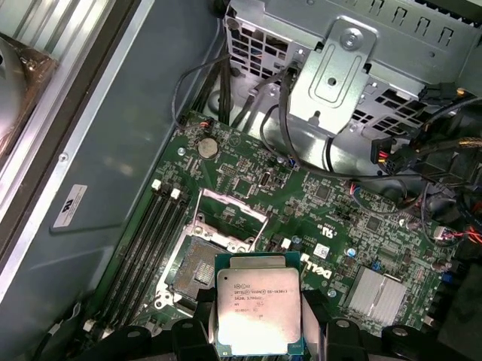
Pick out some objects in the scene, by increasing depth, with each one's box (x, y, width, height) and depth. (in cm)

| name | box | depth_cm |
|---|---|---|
| black cable connector | [418, 83, 41, 23] | 20.9 |
| black cable connector | [385, 145, 33, 29] | 21.4 |
| silver metal bracket | [289, 19, 88, 116] | 22.5 |
| black cable connector | [371, 137, 23, 28] | 26.1 |
| silver heatsink | [345, 267, 62, 59] | 28.1 |
| silver metal bracket | [154, 189, 115, 121] | 28.9 |
| green motherboard | [89, 112, 364, 223] | 29.4 |
| black RAM slot | [121, 198, 67, 127] | 29.4 |
| black RAM slot | [102, 192, 67, 128] | 29.6 |
| black RAM slot | [110, 199, 67, 127] | 29.6 |

